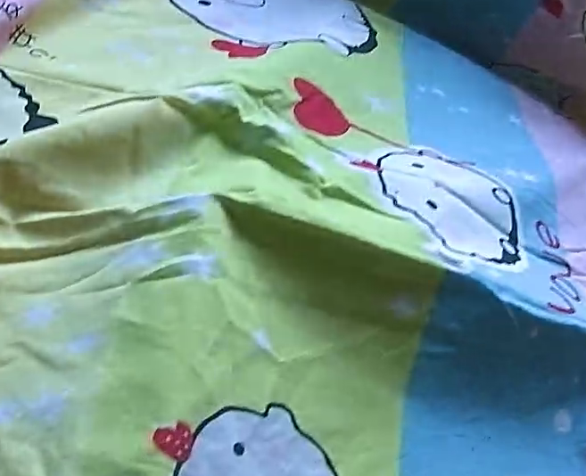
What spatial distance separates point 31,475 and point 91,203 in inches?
4.39

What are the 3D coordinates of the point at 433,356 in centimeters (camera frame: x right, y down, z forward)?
(5.9, 4.8, 22.1)

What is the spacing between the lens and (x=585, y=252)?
34.1cm

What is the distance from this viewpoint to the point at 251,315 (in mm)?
188

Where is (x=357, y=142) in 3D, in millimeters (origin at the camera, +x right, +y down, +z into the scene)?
(36, -55, 307)

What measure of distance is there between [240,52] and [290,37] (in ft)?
0.139

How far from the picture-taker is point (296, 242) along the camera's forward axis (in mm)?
209

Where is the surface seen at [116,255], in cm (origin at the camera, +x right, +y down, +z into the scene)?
(-6.2, 0.5, 18.7)

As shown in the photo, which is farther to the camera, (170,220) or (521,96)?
(521,96)

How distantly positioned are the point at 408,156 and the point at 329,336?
0.147 metres

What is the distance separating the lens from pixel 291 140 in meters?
0.264

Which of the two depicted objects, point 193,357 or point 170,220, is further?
point 170,220

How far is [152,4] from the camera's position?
33.6 centimetres

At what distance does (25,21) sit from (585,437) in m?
0.369

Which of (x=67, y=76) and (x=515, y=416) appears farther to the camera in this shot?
(x=67, y=76)

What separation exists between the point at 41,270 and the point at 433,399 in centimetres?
16.3

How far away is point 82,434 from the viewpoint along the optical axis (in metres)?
0.137

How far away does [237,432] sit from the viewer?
161 millimetres

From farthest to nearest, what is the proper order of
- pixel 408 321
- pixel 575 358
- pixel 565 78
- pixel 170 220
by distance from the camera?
1. pixel 565 78
2. pixel 575 358
3. pixel 408 321
4. pixel 170 220

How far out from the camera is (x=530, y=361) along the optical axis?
0.775 ft

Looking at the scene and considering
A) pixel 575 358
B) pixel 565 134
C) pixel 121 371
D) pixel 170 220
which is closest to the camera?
pixel 121 371

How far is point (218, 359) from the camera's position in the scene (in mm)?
166

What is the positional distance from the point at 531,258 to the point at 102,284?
9.40 inches
